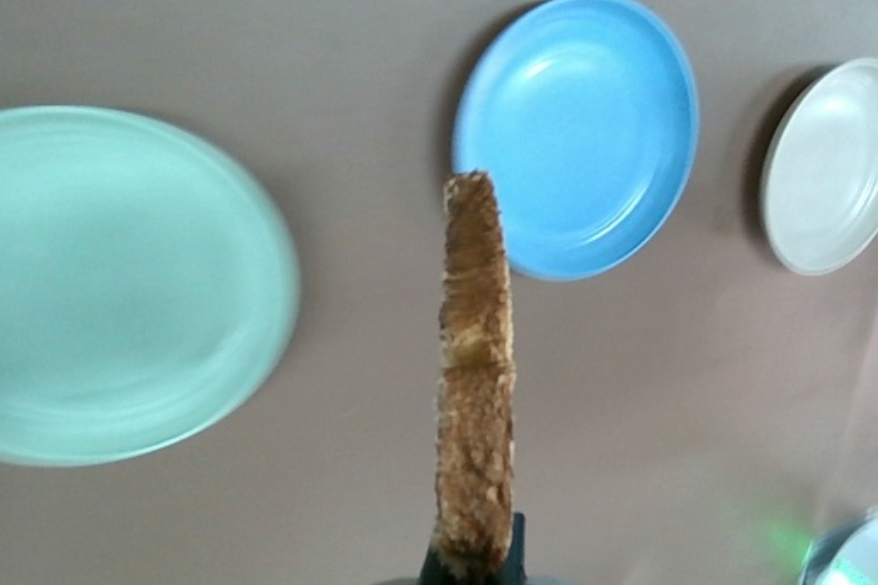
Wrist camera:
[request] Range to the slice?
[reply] 12.5 centimeters
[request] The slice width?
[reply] 1.4 centimeters
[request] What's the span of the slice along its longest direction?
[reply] 8.9 centimeters
